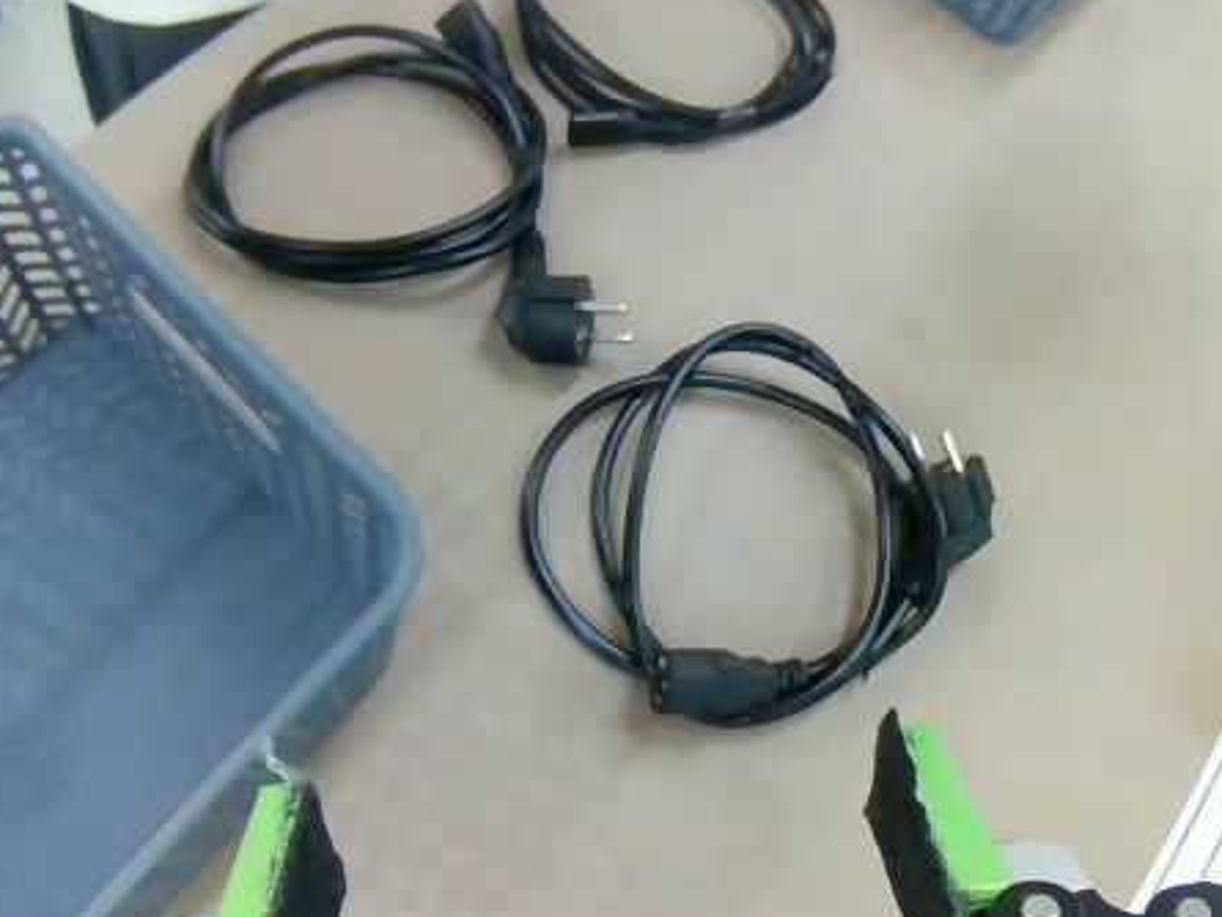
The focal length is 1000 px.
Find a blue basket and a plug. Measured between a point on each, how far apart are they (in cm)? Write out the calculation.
Blue basket: at (72, 564), depth ≈ 34.7 cm
Plug: at (547, 311), depth ≈ 38.5 cm
Difference in the image plane ≈ 20.9 cm
Depth difference = 38.5 − 34.7 = 3.8 cm
Straight-line distance = √(difference in the image plane² + depth difference²) = √(20.9² + 3.8²) = 21.2 cm
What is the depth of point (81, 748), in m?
0.33
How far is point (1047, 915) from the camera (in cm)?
9.3
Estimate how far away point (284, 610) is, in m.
0.36
